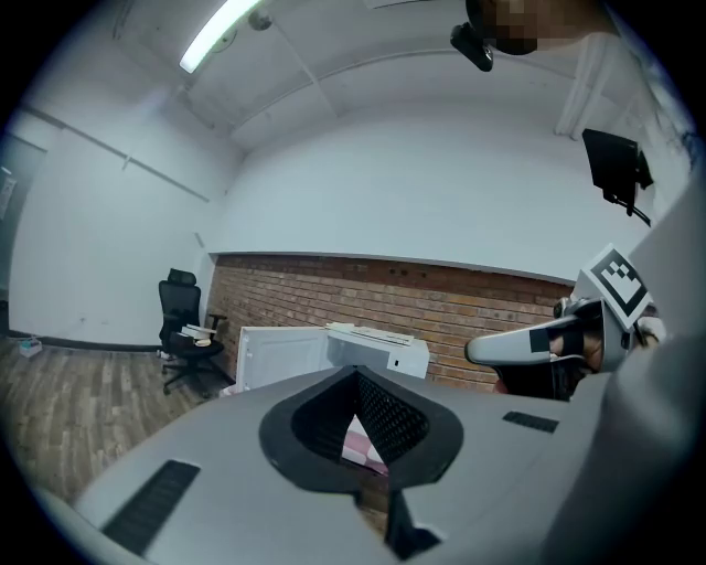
Camera distance of pixel [372, 288]? -> Its depth is about 105.9 centimetres.
Work out how far pixel [418, 311] is from the camera's viewpoint. -> Depth: 92.4 centimetres.
Would you say pixel [299, 188] or pixel [265, 185] is farther from the camera? -> That's pixel [265, 185].
Tell me if pixel [355, 242] is farther away than pixel [430, 264]. -> yep
How far is pixel [293, 266] from where the picture was taken? -> Close to 135.6 centimetres.
Now find how far pixel [418, 311] is from pixel [372, 288]. -> The distance is about 31.9 centimetres.
